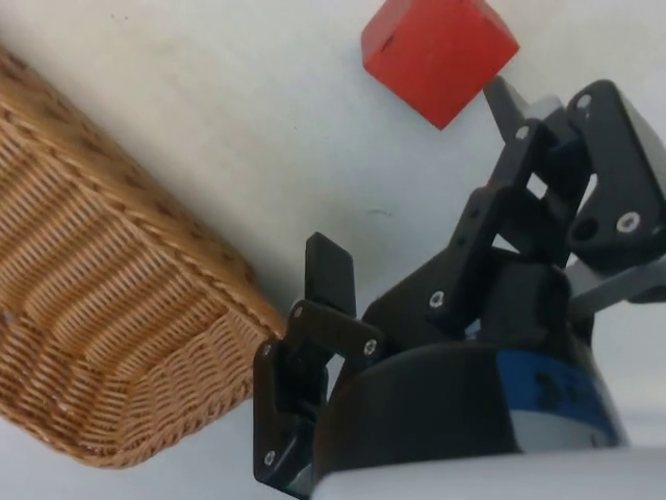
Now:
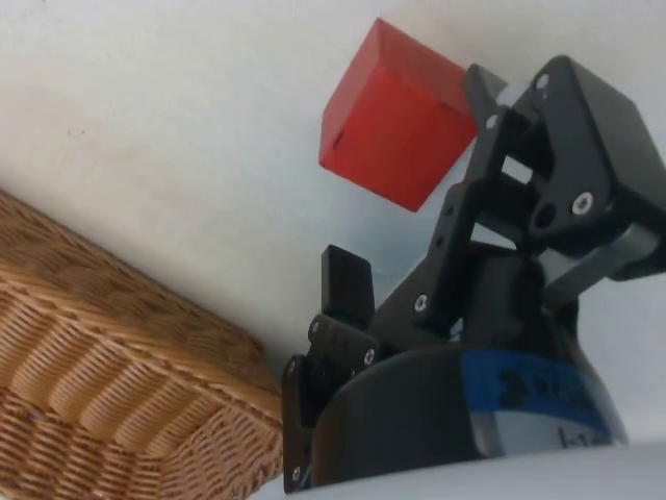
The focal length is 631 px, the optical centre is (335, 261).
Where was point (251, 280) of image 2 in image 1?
[256, 200]
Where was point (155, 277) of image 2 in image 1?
[163, 183]
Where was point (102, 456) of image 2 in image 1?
[70, 370]
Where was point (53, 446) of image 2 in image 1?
[23, 351]
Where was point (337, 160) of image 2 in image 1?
[381, 65]
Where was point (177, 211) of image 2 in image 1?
[200, 116]
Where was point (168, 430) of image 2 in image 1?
[142, 350]
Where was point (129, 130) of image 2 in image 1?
[172, 22]
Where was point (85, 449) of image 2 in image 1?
[55, 360]
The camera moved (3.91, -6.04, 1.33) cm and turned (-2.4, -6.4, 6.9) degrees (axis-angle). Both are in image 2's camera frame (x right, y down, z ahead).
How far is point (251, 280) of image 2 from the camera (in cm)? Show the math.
Same point in image 1: (256, 200)
Lens distortion: small
With the camera's turn undone = (256, 200) rotated by (2.4, 6.4, -6.9) degrees = (318, 180)
Parallax in y = 180 - 280 = -100 px
Pixels from centre = 180 - 261 = -81 px
Depth = (focal length × move down - pixels from centre × move ahead) / parallax = (631 × (-6.04) - (-81) × 1.33) / (-100) = (-3811.24 - (-107.73)) / (-100) = -3703.51 / (-100) = 37.0 cm
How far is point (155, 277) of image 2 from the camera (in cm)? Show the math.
Same point in image 1: (163, 183)
Lens distortion: small
With the camera's turn undone = (163, 183) rotated by (2.4, 6.4, -6.9) degrees = (226, 175)
Parallax in y = 175 - 277 = -102 px
Pixels from centre = 175 - 261 = -86 px
Depth = (focal length × move down - pixels from centre × move ahead) / parallax = (631 × (-6.04) - (-86) × 1.33) / (-102) = (-3811.24 - (-114.38)) / (-102) = -3696.86 / (-102) = 36.2 cm
